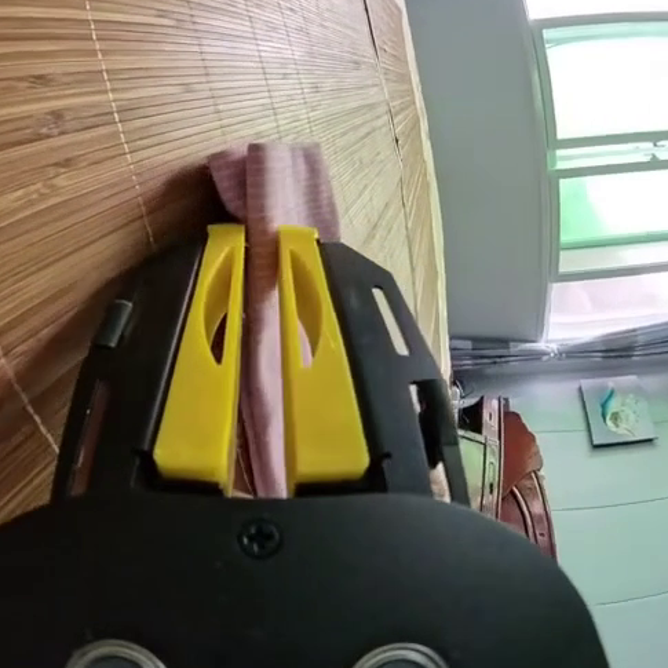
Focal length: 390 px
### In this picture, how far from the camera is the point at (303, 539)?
around 5.5 cm

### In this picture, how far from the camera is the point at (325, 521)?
around 5.7 cm

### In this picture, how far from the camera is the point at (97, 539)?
around 4.8 cm

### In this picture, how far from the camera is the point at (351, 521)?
around 5.8 cm

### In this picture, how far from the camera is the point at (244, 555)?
around 5.1 cm

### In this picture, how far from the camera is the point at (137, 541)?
around 4.9 cm

